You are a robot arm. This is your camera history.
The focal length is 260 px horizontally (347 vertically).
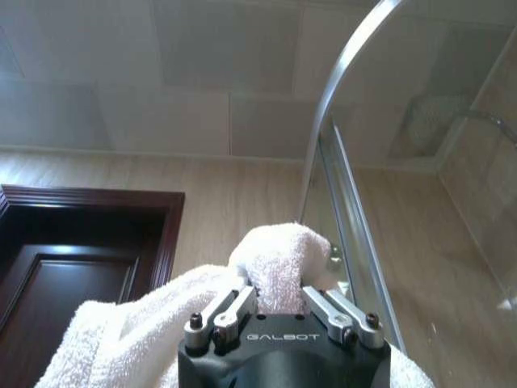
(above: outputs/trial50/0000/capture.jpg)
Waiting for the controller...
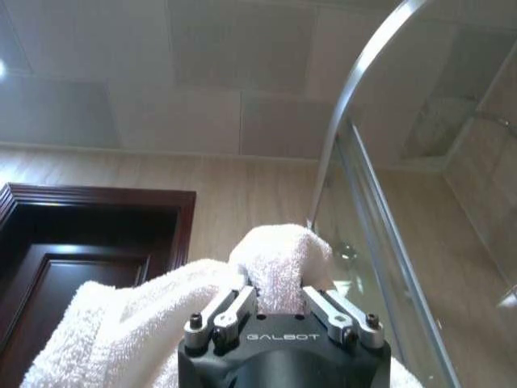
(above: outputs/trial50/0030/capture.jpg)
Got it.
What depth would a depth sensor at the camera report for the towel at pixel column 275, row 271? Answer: 0.186 m
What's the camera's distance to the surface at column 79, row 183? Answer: 1.144 m
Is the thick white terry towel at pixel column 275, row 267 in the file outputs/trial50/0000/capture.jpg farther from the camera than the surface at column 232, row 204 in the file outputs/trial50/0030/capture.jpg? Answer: no
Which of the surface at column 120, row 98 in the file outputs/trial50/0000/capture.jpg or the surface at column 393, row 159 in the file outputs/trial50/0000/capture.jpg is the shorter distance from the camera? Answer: the surface at column 120, row 98 in the file outputs/trial50/0000/capture.jpg
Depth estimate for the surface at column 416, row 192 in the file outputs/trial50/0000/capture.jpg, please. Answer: 1.361 m
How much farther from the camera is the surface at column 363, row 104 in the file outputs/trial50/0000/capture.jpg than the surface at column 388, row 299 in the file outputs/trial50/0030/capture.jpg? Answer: 0.638 m
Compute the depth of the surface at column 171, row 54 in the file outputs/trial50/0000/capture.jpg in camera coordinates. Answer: 1.057 m
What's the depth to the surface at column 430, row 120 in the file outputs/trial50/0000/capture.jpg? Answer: 1.252 m
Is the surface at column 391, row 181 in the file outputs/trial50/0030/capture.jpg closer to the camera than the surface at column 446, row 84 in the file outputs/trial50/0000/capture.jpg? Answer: no
